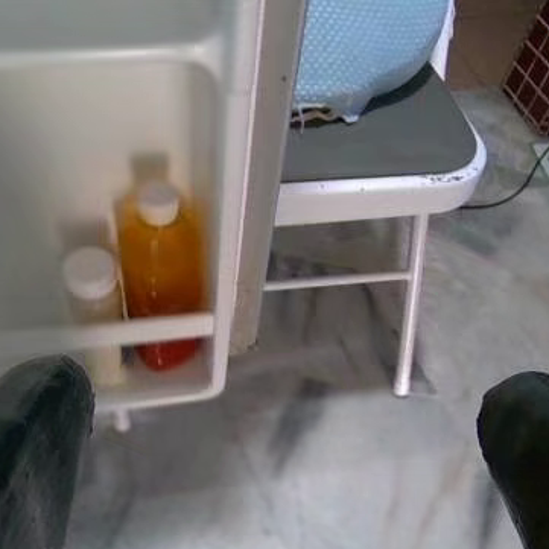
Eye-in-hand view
To blur out the orange bottle at (160, 250) for privacy, which half of the image can stay sharp, right or left?
[A] right
[B] left
Answer: [A]
To get the white ribbed cap at (157, 198) out of the picture by the shortest sideways route, do I slide it right or left?
[A] left
[B] right
Answer: [A]
